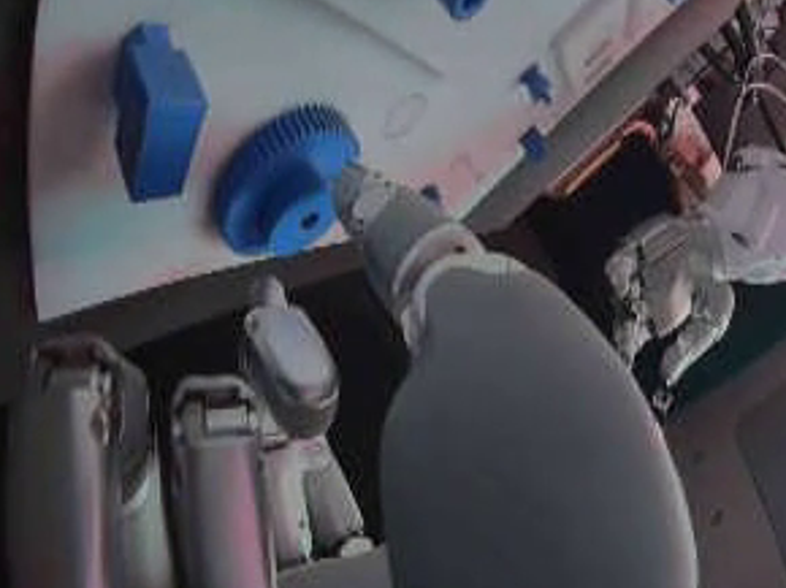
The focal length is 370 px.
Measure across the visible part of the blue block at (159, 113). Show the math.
Real size ≈ 3.3 cm
Opposite edges: (159, 23), (159, 199)
Size in the image = 199 − 23 = 176 px
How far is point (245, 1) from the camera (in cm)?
7.0
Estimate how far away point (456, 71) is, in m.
0.148
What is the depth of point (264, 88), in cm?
9.7
